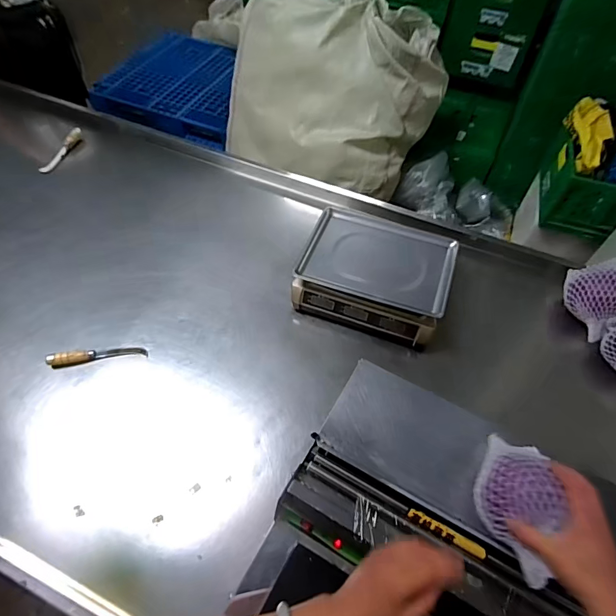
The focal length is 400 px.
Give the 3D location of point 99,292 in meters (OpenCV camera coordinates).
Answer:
(-0.501, -0.034, 0.971)

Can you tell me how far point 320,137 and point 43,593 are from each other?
1558 mm

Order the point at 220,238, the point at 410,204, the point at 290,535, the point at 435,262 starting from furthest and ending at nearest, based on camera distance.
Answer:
the point at 410,204 > the point at 220,238 > the point at 435,262 > the point at 290,535

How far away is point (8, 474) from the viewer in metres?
0.72

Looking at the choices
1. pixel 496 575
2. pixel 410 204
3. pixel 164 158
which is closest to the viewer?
pixel 496 575

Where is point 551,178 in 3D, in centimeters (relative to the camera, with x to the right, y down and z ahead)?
(86.9, -45.9, 143.3)

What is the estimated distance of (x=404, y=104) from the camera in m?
1.52

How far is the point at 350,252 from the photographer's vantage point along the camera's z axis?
924 mm

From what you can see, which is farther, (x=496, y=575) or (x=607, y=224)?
(x=607, y=224)

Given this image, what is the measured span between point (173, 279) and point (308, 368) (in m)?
0.41

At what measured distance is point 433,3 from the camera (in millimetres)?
1757

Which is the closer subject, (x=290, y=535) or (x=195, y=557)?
(x=290, y=535)

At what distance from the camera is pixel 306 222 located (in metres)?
1.09

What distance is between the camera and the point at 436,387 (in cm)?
92.1

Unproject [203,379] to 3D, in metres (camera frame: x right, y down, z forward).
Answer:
(-0.225, 0.156, 0.852)

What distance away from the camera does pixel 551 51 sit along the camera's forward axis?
1.41m

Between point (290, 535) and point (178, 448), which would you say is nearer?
point (290, 535)

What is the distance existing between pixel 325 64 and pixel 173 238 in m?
0.93

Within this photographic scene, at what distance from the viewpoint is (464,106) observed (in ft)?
6.59

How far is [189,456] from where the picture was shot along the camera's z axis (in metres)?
0.74

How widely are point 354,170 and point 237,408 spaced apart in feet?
3.68

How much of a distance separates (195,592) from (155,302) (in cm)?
61.4

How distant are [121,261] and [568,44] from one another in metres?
1.56
